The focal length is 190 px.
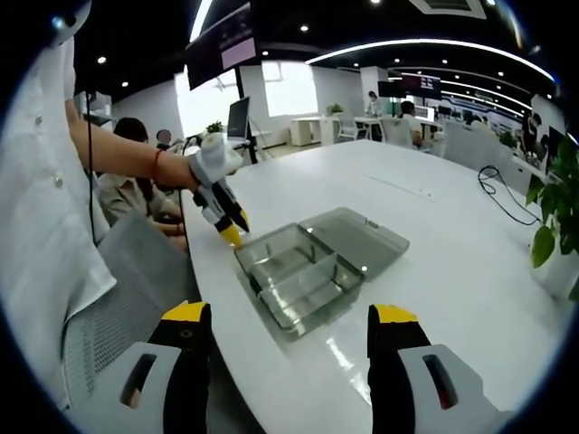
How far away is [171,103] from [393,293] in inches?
214.95

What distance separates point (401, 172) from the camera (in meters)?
0.609

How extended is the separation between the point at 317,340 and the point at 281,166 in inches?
27.91

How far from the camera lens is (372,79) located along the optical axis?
4.195 metres

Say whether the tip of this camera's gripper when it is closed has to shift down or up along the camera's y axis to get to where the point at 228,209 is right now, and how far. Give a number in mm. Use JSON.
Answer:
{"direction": "up", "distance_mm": 85}

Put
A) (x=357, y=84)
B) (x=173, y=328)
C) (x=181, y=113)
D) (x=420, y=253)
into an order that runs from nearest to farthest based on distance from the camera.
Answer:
(x=173, y=328) < (x=420, y=253) < (x=181, y=113) < (x=357, y=84)

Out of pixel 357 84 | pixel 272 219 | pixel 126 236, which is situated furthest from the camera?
pixel 357 84

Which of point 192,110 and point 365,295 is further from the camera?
point 192,110

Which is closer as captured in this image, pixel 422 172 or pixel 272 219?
pixel 272 219

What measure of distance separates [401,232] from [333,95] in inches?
249.88

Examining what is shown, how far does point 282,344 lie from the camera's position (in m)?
0.194

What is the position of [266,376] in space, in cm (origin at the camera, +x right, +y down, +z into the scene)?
(-2.6, 17.2, 15.8)

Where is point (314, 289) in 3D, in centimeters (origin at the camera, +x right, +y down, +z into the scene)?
(3.4, 9.7, 25.8)

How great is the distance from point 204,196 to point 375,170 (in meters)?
0.594

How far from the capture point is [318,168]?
0.714 metres

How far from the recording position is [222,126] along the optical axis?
3.066 metres

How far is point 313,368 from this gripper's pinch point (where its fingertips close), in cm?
10.9

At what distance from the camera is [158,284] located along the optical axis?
8.83 inches

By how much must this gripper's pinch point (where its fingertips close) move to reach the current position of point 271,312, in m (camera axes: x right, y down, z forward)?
(-0.025, 0.040, 0.070)

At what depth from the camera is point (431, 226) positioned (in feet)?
1.089

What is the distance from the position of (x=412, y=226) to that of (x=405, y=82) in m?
2.743

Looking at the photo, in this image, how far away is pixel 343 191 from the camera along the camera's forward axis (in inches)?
20.38

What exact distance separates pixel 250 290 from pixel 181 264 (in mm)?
155

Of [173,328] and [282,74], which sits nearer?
[173,328]

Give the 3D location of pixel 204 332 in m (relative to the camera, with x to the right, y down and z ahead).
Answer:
(-0.057, 0.074, 0.103)

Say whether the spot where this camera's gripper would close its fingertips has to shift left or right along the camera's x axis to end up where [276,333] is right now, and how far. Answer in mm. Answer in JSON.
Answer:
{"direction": "left", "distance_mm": 21}

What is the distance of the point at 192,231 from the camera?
0.440m
